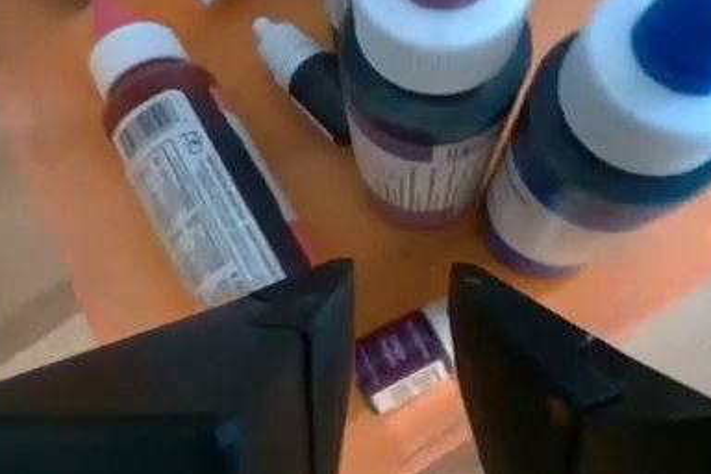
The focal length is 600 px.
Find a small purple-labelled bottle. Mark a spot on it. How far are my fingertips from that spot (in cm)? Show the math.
Where the fingertips would meet: pixel (410, 283), depth: about 10.9 cm
Small purple-labelled bottle: pixel (400, 352), depth: about 14.9 cm
Forward = object depth - fingertip depth = 14.9 - 10.9 = 4.0 cm
Right of the fingertips: about 0.2 cm
Down from the fingertips: about 2.4 cm
Total distance = sqrt(forward^2 + right^2 + down^2) = sqrt(4.0^2 + 0.2^2 + 2.4^2) = 4.7 cm
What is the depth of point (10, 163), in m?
0.19
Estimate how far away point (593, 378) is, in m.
0.06
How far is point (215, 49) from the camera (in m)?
0.20
